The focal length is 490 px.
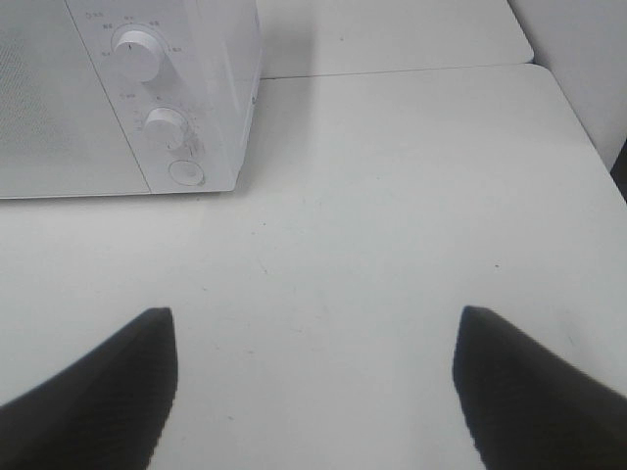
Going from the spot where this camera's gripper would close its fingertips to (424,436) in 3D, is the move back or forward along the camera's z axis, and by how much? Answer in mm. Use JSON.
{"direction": "forward", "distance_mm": 240}

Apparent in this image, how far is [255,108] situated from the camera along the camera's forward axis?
2.176 feet

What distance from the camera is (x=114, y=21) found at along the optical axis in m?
0.388

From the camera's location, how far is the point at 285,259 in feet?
1.578

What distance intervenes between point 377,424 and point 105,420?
321 mm

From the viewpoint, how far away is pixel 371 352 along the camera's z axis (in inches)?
16.06

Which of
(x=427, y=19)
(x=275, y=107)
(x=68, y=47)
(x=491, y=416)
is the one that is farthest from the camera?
(x=427, y=19)

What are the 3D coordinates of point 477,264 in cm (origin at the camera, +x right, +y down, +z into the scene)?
(15.4, 4.6, 46.1)

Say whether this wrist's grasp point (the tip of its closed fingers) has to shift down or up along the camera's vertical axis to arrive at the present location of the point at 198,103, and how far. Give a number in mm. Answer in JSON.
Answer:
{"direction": "up", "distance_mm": 133}

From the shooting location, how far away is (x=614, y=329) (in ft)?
1.333

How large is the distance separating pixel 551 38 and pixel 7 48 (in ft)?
2.106

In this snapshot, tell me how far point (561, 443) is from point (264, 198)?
0.480 metres

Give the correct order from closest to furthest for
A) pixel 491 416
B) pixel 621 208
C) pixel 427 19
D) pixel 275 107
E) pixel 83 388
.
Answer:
pixel 83 388, pixel 491 416, pixel 621 208, pixel 275 107, pixel 427 19

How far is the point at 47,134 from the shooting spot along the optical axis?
478 mm

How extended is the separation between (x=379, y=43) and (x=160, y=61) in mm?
440

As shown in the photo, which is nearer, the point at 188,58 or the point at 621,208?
the point at 188,58

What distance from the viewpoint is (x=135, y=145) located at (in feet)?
1.587

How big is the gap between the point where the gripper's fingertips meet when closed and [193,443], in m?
0.300

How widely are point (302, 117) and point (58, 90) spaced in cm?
29.4

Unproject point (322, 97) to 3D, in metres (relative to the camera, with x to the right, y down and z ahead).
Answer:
(0.013, -0.163, 0.670)

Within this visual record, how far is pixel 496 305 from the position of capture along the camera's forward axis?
430mm

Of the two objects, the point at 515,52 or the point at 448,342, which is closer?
the point at 448,342

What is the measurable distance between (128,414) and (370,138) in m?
0.536

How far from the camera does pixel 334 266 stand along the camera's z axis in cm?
47.1

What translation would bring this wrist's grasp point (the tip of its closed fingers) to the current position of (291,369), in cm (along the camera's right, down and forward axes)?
(-1.8, 9.5, 28.3)

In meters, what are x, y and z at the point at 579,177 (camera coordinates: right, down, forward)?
(0.285, -0.041, 0.529)

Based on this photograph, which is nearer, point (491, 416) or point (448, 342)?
point (491, 416)
